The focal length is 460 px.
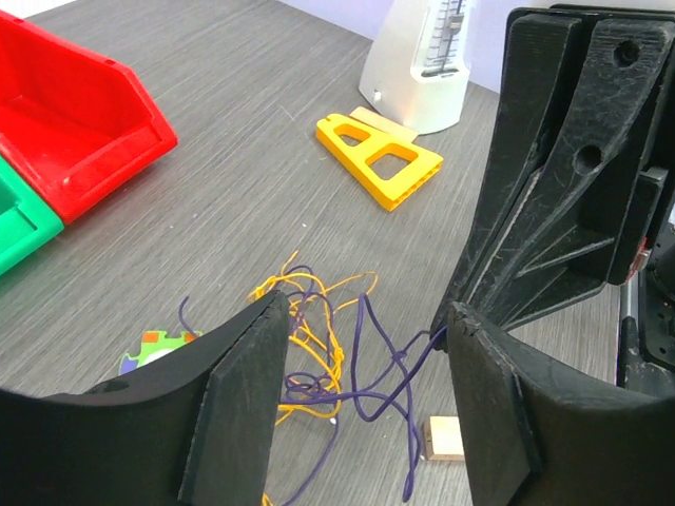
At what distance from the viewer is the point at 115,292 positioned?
0.338m

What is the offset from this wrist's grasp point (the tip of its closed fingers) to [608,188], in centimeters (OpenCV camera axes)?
(9.0, -4.3, 1.1)

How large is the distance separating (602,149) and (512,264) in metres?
0.046

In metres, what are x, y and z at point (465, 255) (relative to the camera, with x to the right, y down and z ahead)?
(0.046, 0.001, 0.159)

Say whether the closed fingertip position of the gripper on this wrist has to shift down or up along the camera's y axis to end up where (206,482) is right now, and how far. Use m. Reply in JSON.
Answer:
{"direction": "down", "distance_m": 0.020}

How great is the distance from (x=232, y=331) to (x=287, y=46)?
570 millimetres

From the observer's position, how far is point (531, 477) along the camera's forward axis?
0.224 feet

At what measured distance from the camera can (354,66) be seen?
1.958ft

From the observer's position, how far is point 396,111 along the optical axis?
1.668 feet

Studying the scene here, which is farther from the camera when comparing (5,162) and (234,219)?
(234,219)

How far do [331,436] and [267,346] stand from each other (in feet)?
0.646

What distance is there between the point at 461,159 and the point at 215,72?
11.76 inches

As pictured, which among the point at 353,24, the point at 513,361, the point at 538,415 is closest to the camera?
the point at 538,415

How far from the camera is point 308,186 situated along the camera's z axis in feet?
1.441

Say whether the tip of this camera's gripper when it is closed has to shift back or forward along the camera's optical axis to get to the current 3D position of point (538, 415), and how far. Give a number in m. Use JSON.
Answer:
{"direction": "back", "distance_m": 0.083}

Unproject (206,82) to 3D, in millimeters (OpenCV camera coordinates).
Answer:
(-144, -189, 518)

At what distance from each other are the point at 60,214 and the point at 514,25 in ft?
1.028

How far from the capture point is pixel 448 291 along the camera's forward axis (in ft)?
0.526

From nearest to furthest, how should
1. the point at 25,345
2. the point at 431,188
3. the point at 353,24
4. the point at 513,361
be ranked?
the point at 513,361
the point at 25,345
the point at 431,188
the point at 353,24

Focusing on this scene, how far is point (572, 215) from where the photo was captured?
16.8cm

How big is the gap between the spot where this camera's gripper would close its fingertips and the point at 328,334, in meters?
0.197

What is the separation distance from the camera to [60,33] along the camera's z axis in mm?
533

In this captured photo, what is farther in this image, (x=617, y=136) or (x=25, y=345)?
(x=25, y=345)

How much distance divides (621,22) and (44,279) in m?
0.367

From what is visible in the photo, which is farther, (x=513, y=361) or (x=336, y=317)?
(x=336, y=317)

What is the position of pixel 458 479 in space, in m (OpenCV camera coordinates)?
(0.078, 0.145, 0.286)

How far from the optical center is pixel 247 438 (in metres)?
0.103
